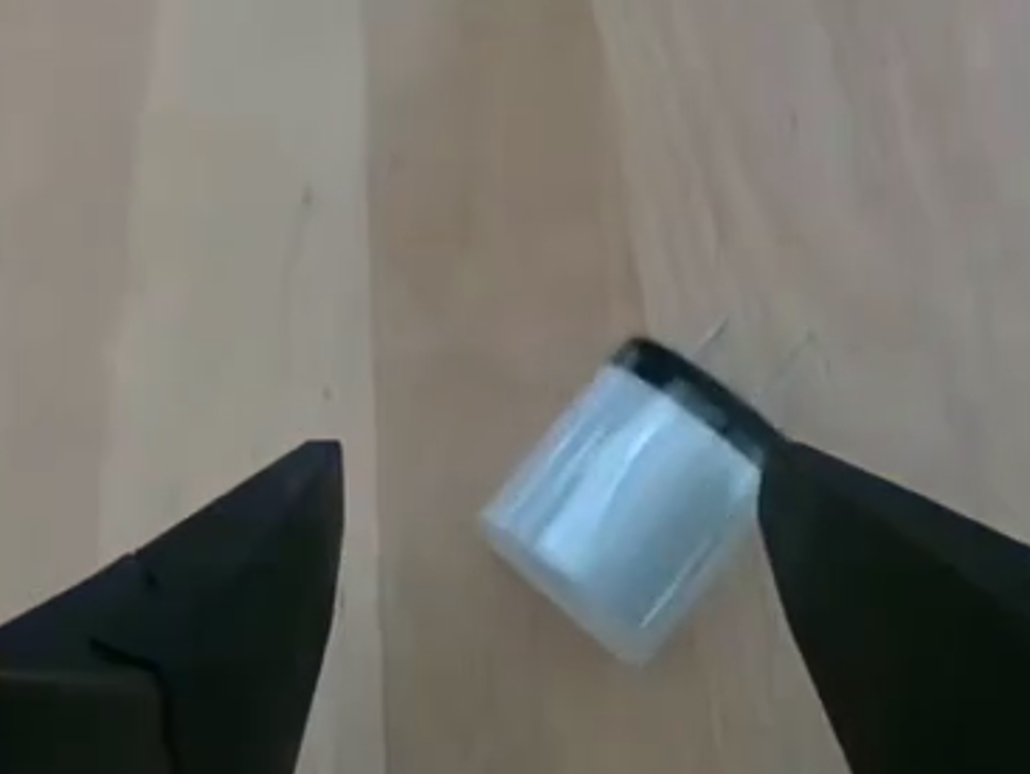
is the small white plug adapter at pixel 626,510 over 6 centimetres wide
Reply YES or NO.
NO

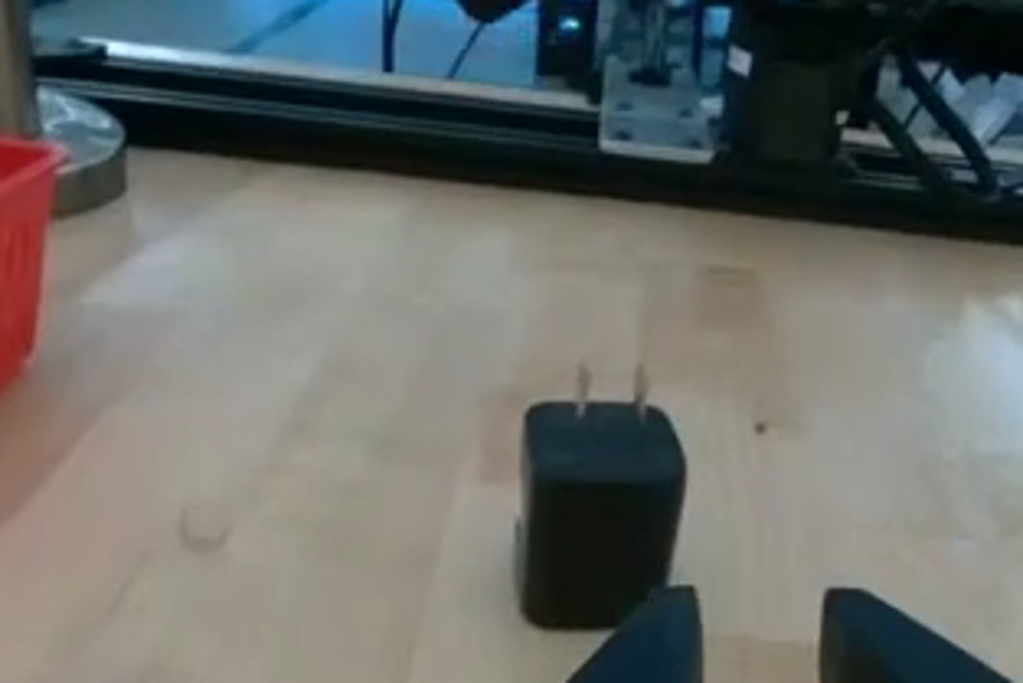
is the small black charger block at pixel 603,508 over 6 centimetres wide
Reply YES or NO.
NO

